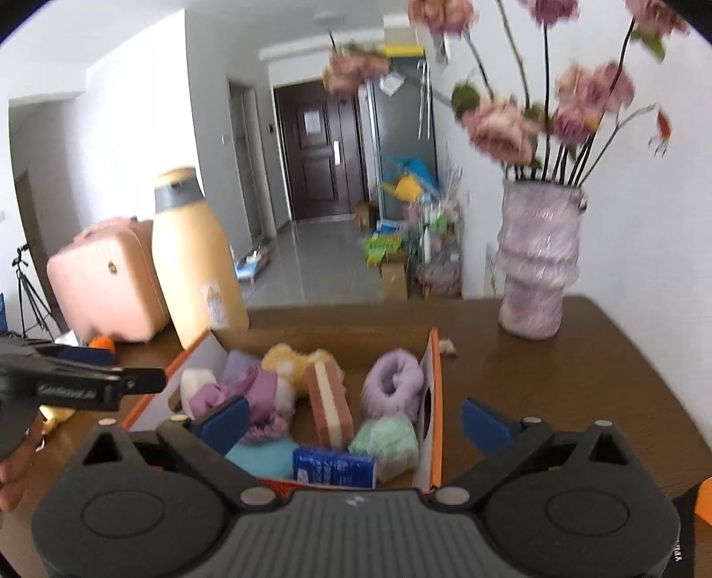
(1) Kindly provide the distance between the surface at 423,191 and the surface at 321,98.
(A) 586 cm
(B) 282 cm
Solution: (B)
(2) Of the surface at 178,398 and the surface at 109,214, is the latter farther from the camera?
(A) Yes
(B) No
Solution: (A)
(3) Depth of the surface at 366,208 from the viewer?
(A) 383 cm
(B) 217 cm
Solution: (A)
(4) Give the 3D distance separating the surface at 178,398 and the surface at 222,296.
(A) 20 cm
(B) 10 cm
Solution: (A)
